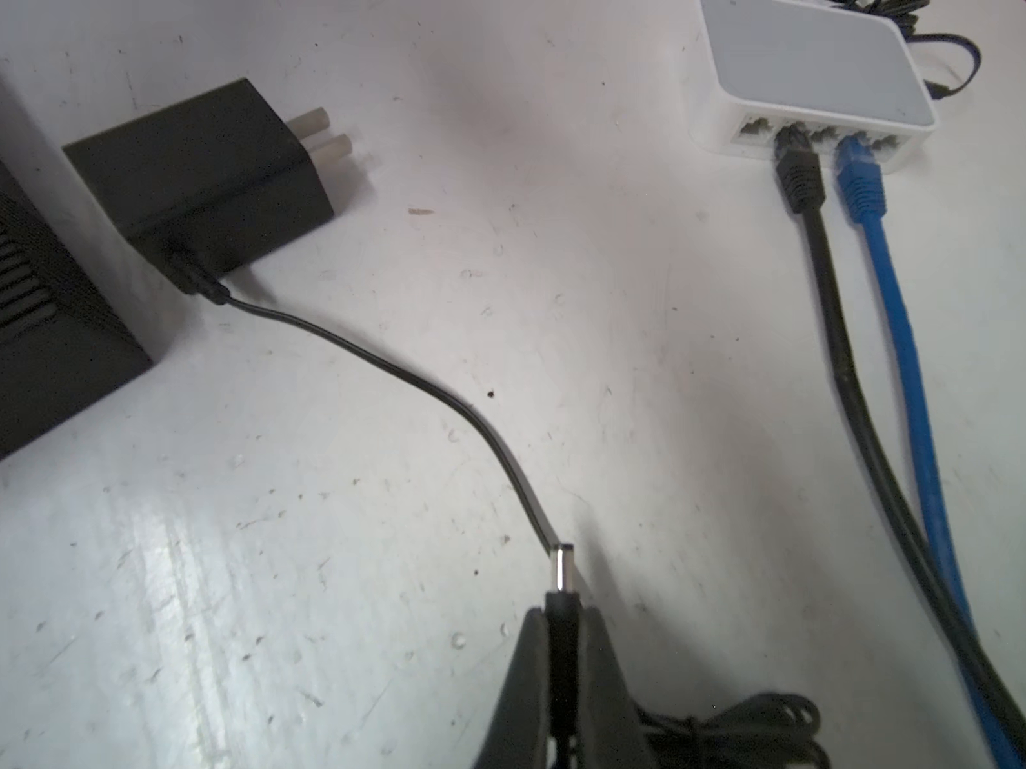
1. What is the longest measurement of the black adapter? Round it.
3 inches
